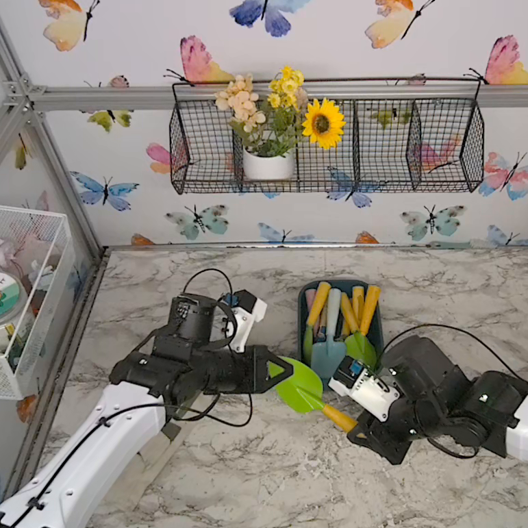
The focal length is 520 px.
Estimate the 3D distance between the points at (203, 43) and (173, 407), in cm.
65.3
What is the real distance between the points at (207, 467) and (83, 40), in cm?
77.0
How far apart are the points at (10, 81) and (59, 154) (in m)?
0.172
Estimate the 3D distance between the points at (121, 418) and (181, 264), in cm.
73.0
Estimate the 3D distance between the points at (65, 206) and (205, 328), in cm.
65.2
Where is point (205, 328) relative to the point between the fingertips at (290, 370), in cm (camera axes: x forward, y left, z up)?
-13.9, 10.2, 7.2
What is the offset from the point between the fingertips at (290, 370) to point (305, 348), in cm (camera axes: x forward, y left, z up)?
19.0, -1.8, 1.6
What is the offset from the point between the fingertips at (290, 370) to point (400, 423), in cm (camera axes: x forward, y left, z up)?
-12.9, -14.8, -5.1
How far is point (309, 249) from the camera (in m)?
1.256
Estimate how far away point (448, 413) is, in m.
0.588
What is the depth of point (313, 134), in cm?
81.7
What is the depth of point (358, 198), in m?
1.176
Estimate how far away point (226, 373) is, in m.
0.690
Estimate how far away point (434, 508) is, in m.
0.859
